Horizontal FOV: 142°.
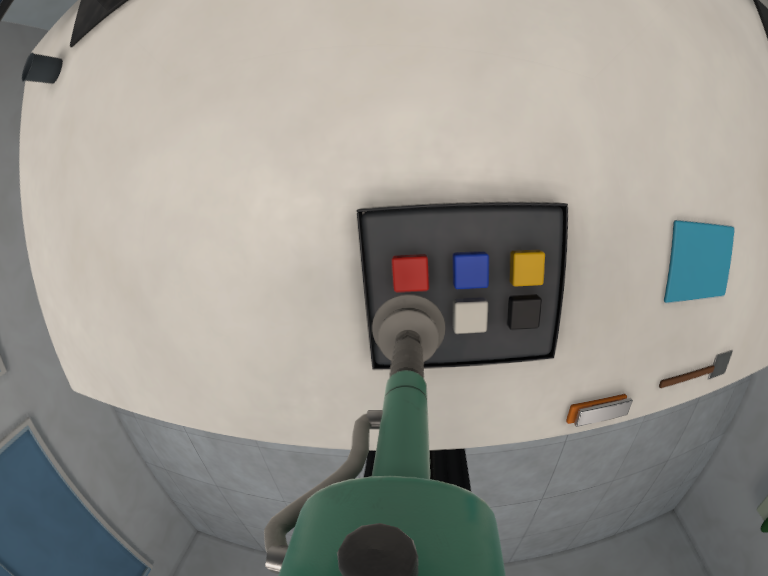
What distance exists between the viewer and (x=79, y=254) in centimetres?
38.6

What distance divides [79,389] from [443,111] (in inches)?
40.40

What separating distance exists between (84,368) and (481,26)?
0.99m

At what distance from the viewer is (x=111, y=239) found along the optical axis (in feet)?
1.21

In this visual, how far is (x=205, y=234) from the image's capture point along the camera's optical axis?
352mm

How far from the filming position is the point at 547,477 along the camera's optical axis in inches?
59.30

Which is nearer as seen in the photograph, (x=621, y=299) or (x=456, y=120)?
(x=456, y=120)

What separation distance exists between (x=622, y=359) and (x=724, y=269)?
255 mm

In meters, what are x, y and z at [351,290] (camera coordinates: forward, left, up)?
(0.357, 0.038, -0.003)

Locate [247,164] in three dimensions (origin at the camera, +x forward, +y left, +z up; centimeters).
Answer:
(32.1, 16.1, 14.5)

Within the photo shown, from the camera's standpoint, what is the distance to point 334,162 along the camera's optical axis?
314mm

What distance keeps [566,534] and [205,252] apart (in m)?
3.18

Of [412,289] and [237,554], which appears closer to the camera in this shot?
[412,289]

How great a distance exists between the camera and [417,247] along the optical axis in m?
0.31

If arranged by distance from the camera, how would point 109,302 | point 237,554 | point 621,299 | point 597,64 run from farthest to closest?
point 237,554 > point 109,302 > point 621,299 > point 597,64

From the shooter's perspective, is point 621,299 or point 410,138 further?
point 621,299

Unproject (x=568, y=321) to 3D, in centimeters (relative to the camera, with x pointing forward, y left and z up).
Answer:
(34.5, -23.4, -4.3)

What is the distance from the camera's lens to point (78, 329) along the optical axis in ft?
1.46

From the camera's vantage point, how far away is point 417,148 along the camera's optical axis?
0.993 ft

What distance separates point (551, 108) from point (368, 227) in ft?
0.82

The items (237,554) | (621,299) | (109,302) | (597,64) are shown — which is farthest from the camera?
(237,554)

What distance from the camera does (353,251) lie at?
34.3cm

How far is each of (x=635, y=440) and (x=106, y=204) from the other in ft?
8.58
